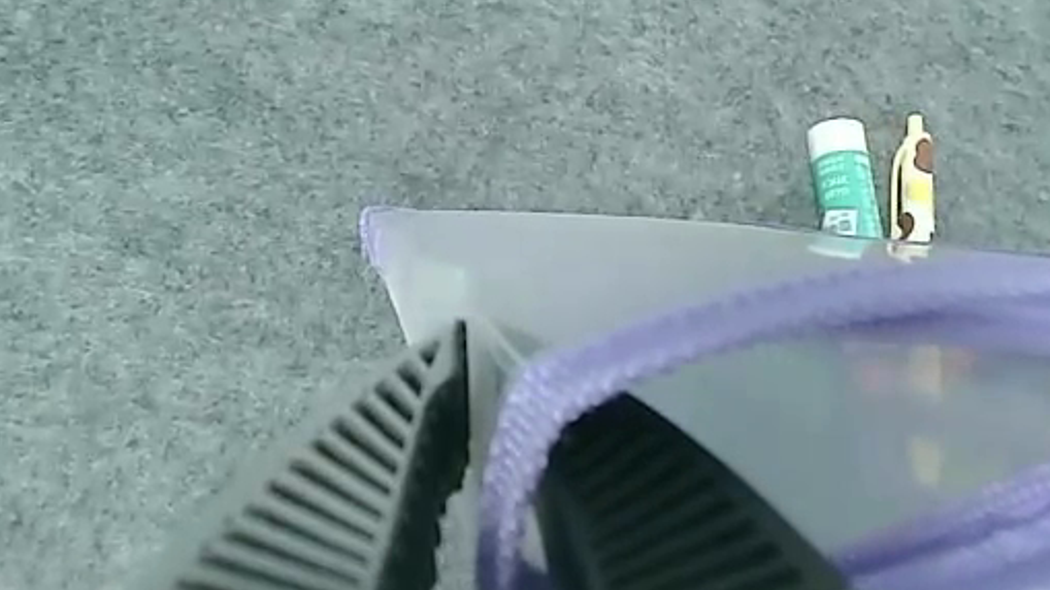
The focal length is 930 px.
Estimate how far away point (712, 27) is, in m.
0.361
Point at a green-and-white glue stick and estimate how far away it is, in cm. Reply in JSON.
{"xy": [840, 153], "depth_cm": 33.3}
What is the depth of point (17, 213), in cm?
28.7
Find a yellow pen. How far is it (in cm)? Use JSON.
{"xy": [912, 164], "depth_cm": 35.0}
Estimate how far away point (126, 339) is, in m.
0.279
